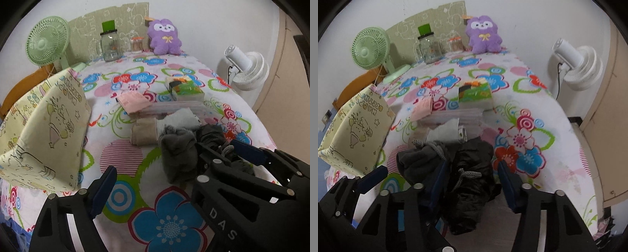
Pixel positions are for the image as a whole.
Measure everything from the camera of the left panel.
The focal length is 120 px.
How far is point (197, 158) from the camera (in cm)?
10.8
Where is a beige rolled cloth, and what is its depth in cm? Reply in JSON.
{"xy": [144, 134], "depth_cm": 14.9}
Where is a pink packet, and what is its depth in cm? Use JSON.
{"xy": [134, 102], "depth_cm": 17.9}
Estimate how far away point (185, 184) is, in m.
0.122
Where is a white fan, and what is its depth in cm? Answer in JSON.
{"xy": [246, 68], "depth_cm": 43.2}
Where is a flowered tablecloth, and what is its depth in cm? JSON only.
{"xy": [135, 81], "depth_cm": 26.1}
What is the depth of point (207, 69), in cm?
31.9
